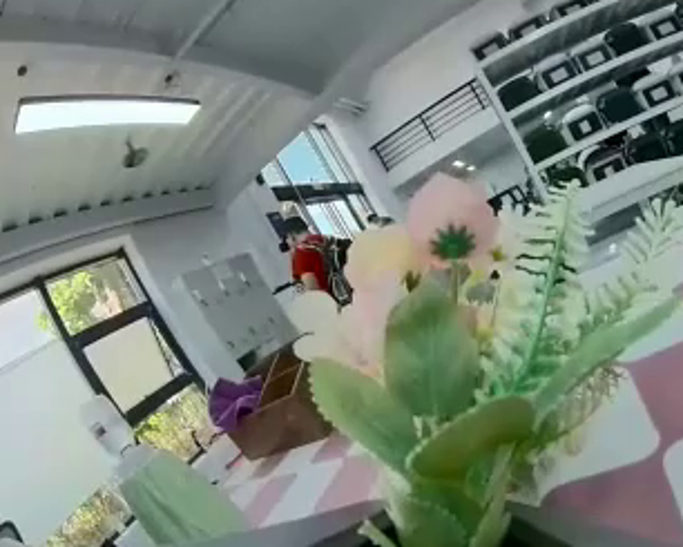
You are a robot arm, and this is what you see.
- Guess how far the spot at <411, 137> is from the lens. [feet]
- About 22.5ft.
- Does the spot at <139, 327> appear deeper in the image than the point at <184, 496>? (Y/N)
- Y.
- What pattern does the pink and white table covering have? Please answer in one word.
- Checkered
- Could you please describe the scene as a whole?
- The tilted view shows a bright room with white walls, large windows and a lit ceiling panel, with pale flowers and green foliage in the foreground. A brown compartmented box with something purple beside it rests on the covered table, and a person in red is visible in the background. Shelves filled with black and white items line the upper right.
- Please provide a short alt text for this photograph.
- Pale flowers and green leaves stand close to the camera in a bright, tilted view of a large indoor room.
